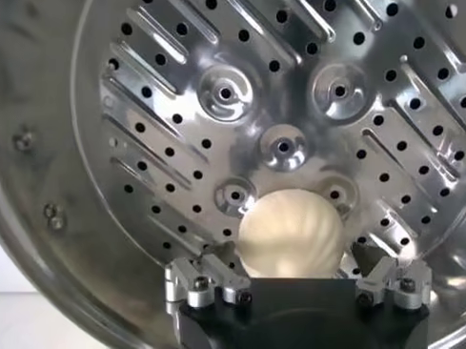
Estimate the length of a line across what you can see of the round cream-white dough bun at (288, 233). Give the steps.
Actual size ≈ 8.1 cm
Edges: (238, 233), (343, 233)
Apparent size = 343 - 238 = 105 px
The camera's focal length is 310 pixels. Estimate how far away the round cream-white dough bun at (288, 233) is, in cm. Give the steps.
Depth = focal length * actual size / apparent size = 310 * 8.1 / 105 = 23.9 cm
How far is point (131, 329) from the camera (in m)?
0.20
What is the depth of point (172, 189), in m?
0.23
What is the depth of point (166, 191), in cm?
23.2
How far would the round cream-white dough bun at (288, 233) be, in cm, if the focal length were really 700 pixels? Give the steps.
Depth = focal length * actual size / apparent size = 700 * 8.1 / 105 = 54.0 cm
